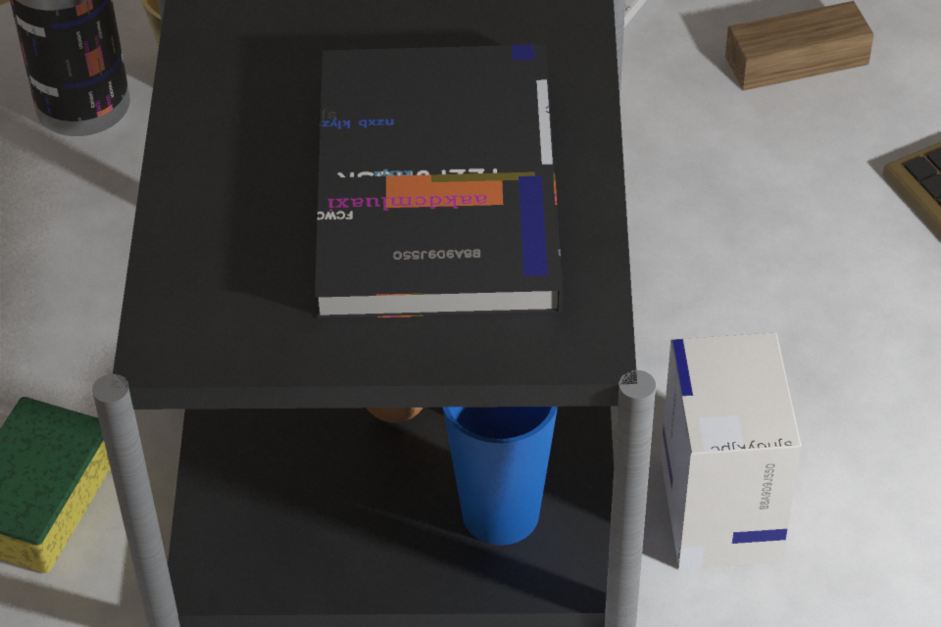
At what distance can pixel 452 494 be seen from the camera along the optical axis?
1.315 meters

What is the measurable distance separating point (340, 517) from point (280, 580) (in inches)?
2.20

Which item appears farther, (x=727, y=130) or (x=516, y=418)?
(x=727, y=130)

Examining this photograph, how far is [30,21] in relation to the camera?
146.8cm

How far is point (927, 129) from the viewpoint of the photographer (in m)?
1.539

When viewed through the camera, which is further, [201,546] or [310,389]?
[201,546]

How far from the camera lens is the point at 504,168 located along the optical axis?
117.2cm

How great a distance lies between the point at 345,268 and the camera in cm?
112.6

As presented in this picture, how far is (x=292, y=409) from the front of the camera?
135.9 centimetres

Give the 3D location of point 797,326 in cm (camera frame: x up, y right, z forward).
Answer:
(-0.9, 21.5, 142.1)

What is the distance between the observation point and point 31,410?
1.338m

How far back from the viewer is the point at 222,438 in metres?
1.345

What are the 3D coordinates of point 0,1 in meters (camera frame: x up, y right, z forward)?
(0.439, -0.661, 3.038)

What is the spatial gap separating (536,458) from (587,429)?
12.6 centimetres

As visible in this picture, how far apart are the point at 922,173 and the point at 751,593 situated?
0.360m

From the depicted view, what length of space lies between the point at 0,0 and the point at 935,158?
186.0 cm
